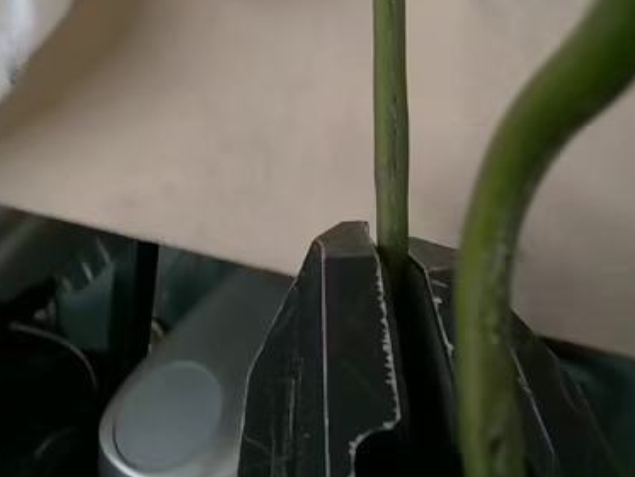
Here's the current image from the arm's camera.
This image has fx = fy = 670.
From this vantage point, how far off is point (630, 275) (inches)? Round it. 4
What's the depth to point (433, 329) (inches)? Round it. 3
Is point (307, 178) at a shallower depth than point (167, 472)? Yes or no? Yes
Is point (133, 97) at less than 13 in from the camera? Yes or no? Yes
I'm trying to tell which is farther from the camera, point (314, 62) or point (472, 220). point (314, 62)
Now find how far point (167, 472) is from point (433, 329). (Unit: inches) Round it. 10
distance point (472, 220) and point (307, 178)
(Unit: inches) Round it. 3
